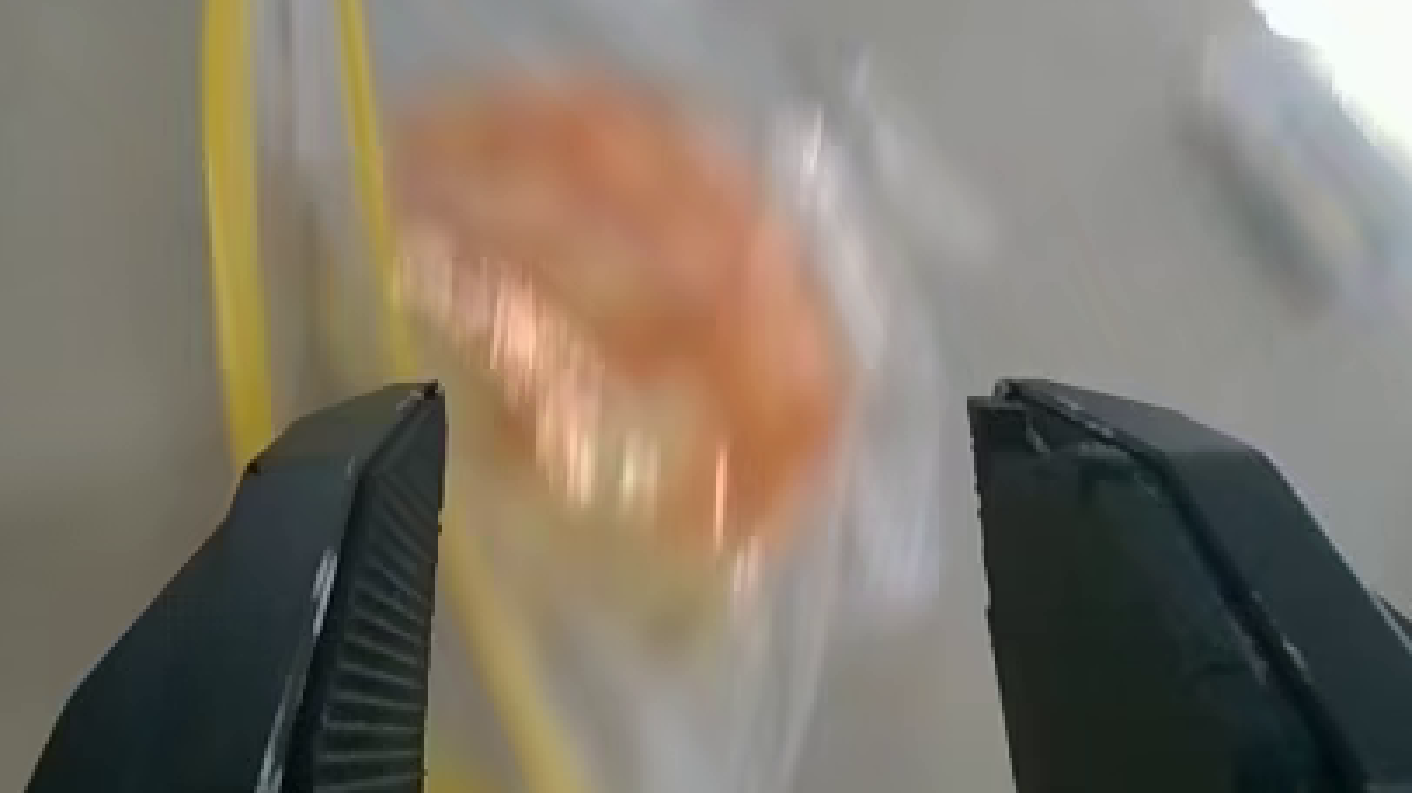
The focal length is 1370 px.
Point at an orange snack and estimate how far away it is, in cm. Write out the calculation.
Position in the image: (592, 252)
Opposite edges: (527, 80), (717, 550)
Size in pixels = sqrt((717 - 527)**2 + (550 - 80)**2) = 507 px
True size ~ 8.6 cm
Distance from the camera = focal length * true size / size in pixels = 1370 * 8.6 / 507 = 23.2 cm
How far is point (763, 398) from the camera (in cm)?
22.0
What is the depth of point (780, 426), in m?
0.220
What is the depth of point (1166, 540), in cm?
7.3
